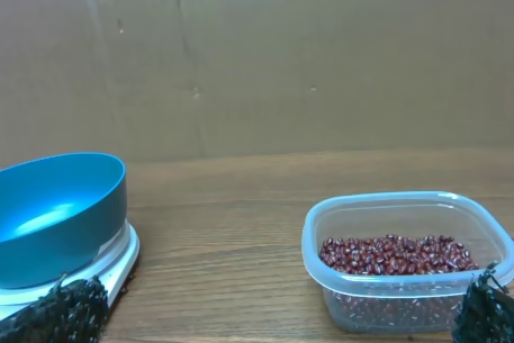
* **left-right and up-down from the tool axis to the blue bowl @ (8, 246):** 211 millimeters to the left, 99 millimeters down
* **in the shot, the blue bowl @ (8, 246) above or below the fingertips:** above
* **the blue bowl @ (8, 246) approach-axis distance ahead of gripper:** 151 millimeters
